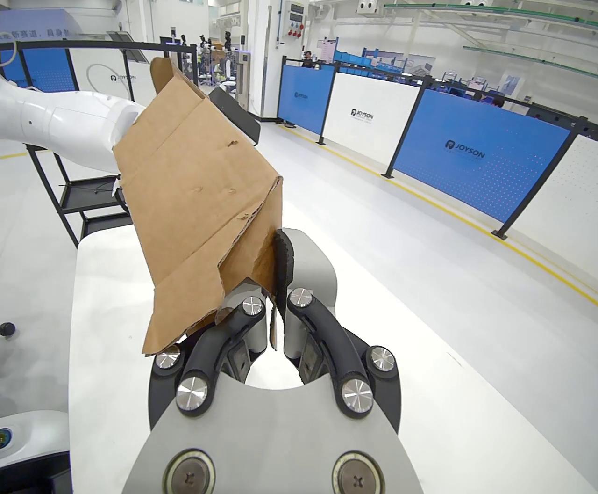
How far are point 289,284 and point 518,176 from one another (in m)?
3.13

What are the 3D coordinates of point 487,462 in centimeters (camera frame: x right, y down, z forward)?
(29.3, 31.0, 27.9)

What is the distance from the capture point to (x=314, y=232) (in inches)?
25.59

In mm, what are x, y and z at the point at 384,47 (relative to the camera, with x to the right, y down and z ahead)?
(1779, -3468, 3691)

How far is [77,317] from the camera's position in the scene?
1.251 feet

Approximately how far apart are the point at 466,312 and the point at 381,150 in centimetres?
244.7

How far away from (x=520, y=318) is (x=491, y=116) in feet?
6.49

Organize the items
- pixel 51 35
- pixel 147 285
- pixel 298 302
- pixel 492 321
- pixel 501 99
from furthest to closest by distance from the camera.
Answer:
1. pixel 51 35
2. pixel 501 99
3. pixel 492 321
4. pixel 147 285
5. pixel 298 302

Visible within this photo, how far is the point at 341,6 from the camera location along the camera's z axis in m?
3.92

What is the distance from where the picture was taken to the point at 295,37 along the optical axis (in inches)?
146.34

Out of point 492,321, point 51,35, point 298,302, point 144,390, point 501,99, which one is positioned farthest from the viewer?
point 51,35

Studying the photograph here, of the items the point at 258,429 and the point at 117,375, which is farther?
the point at 117,375

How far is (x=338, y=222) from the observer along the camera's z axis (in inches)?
78.29

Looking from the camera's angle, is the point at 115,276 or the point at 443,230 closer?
the point at 115,276

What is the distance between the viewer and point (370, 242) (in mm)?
1833

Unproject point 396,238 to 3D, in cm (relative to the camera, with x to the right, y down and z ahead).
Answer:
(96.7, -4.6, 192.3)

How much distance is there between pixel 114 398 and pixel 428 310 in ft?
5.14

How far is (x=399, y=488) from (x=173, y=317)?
8.1 centimetres

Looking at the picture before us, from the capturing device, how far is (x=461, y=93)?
233.8 centimetres

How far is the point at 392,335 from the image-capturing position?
42.6 cm

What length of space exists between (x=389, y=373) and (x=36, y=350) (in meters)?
1.44

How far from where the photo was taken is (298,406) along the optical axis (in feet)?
0.19

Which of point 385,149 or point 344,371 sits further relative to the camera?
point 385,149
